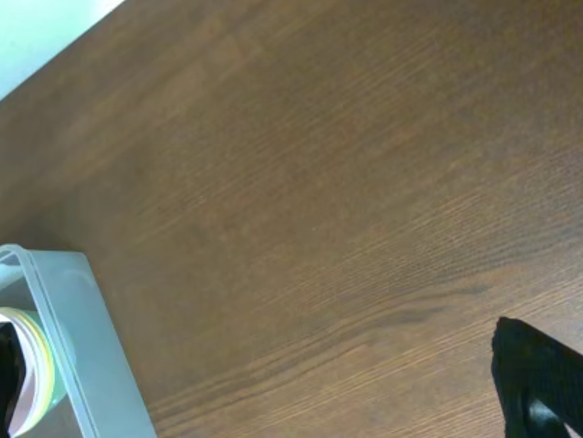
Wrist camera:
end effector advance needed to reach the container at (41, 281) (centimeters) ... 25
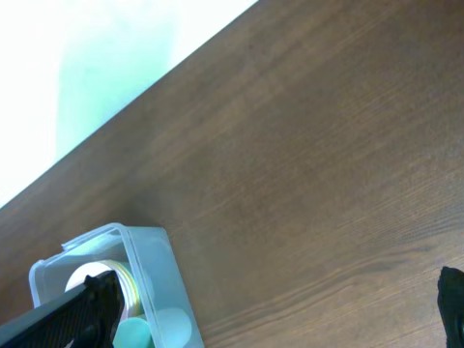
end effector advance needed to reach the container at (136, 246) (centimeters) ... 25
